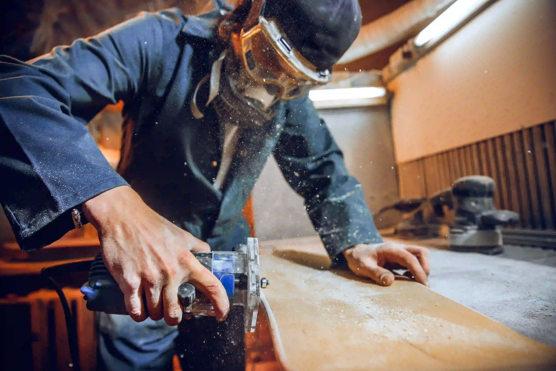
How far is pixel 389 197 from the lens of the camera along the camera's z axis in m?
1.02

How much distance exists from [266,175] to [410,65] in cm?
41

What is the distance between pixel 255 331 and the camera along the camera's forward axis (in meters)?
0.47

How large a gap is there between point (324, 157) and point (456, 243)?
0.68 metres

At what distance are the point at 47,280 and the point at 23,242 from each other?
103 mm

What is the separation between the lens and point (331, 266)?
0.66 meters

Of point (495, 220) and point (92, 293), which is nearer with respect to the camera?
point (92, 293)

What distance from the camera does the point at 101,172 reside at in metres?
0.34

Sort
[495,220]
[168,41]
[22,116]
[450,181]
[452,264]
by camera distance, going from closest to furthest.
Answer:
[22,116] → [168,41] → [452,264] → [495,220] → [450,181]

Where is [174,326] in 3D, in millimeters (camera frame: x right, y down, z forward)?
(-245, 333, 635)

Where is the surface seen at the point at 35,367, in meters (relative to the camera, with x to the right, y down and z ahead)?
(-0.36, 0.27, 0.40)

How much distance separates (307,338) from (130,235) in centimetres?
25

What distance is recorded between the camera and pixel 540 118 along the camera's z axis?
64cm

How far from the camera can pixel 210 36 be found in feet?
1.38

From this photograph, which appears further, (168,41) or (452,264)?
(452,264)

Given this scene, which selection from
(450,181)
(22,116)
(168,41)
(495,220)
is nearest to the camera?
(22,116)

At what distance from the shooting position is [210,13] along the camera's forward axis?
0.42 metres

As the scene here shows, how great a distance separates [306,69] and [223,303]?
0.36m

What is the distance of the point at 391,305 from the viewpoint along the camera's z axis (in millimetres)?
431

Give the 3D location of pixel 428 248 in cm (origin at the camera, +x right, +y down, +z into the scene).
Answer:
(59, 25, 105)

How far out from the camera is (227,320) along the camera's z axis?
0.57 meters

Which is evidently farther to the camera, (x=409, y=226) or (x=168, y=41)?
(x=409, y=226)

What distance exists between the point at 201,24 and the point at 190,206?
0.31 metres
